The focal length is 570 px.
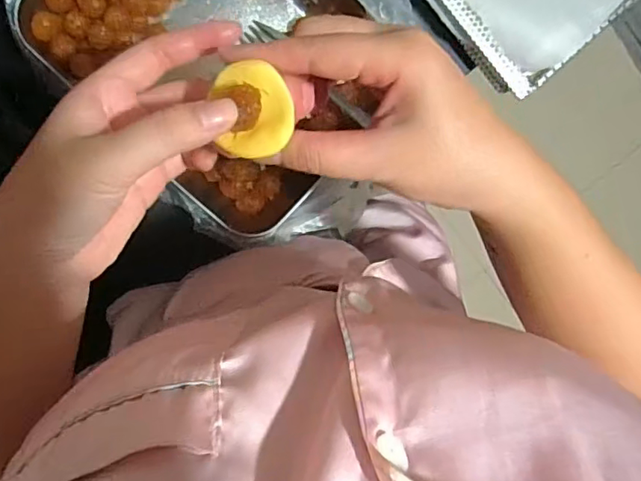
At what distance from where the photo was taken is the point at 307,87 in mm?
285

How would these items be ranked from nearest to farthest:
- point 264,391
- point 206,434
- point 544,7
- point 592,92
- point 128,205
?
point 206,434 < point 264,391 < point 128,205 < point 544,7 < point 592,92

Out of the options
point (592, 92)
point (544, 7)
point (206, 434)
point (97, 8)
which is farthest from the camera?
point (592, 92)

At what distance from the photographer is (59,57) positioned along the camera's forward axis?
15.91 inches

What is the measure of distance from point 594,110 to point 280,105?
5.044ft

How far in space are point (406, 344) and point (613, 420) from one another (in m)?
0.067

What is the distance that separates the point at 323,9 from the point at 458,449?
1.181 ft

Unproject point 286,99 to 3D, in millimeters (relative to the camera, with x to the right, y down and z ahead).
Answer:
(-15, -62, 244)

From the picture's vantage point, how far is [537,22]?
1.469ft

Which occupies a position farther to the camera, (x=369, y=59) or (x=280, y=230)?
(x=280, y=230)

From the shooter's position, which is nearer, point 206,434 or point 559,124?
point 206,434

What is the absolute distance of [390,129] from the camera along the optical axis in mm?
245

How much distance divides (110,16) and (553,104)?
1.453m

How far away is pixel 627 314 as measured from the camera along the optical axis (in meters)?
0.293

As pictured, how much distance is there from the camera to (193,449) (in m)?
0.176

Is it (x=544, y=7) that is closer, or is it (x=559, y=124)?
(x=544, y=7)

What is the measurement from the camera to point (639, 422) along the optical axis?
19.9 cm

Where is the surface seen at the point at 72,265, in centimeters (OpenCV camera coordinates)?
(-11.0, 1.1, 24.0)

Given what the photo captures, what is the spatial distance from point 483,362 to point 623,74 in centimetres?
150.8

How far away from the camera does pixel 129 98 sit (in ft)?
0.840

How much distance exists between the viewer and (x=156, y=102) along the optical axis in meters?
0.264

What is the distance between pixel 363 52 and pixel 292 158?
5.5 centimetres

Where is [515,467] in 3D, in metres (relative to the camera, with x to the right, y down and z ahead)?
(0.059, 0.069, 0.187)
